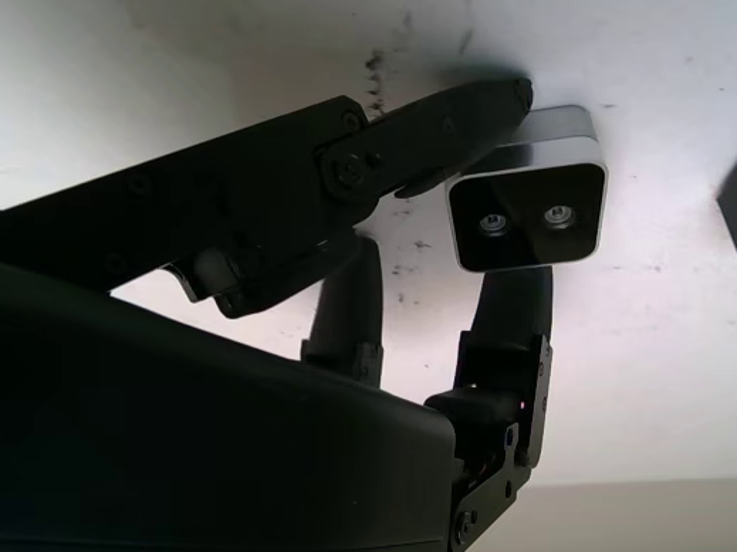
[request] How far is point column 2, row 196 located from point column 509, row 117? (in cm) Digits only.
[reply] 16.2
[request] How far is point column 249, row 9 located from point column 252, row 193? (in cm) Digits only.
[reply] 6.5
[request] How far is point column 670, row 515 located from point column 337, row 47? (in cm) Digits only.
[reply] 73.6
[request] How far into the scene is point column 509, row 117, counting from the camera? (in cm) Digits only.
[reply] 12.2
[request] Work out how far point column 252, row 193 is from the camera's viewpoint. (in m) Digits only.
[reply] 0.085
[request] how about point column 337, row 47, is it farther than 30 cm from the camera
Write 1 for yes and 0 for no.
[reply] 0
